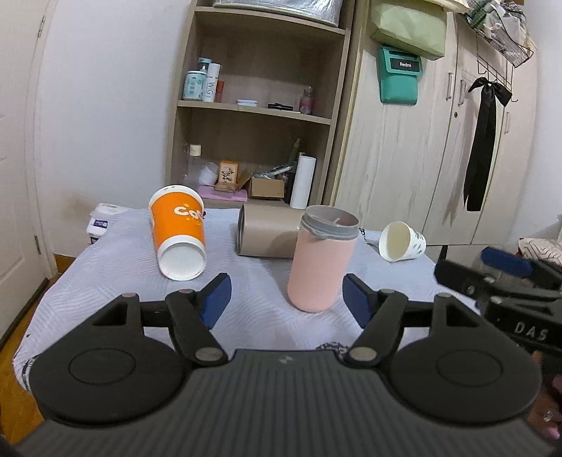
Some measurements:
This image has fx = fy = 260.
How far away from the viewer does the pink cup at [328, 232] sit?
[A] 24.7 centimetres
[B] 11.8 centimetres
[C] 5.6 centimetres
A
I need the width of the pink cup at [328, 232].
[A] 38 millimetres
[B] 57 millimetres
B
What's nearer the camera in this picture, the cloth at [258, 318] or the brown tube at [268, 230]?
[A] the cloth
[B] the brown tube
A
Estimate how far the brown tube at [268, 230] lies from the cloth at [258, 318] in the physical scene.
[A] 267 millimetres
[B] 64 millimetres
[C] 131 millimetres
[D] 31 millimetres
C
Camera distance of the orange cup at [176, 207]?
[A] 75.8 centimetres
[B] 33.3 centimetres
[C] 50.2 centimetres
B
